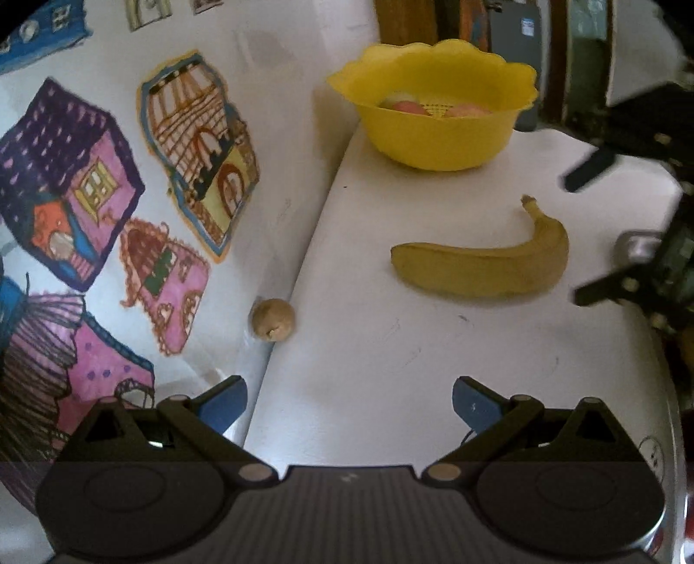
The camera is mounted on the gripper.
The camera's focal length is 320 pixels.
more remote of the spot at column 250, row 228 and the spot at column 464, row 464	The spot at column 250, row 228
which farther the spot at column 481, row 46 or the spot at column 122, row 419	The spot at column 481, row 46
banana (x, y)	column 482, row 264
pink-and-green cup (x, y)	Pink-and-green cup not found
